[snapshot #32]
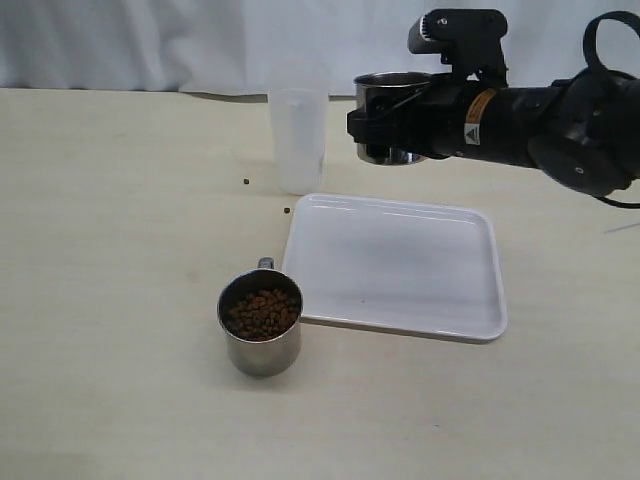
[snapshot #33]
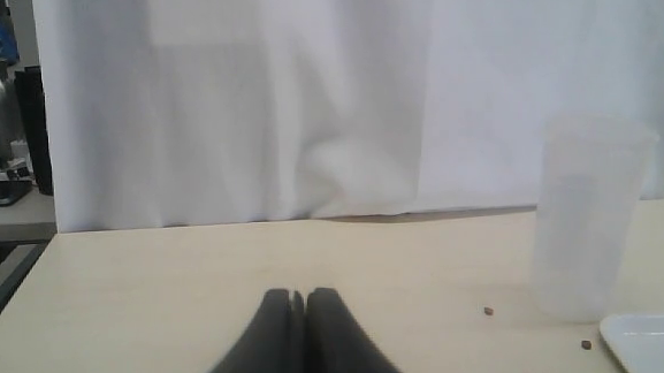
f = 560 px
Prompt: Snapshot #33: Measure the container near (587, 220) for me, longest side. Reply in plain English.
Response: 18.4 cm, roughly.

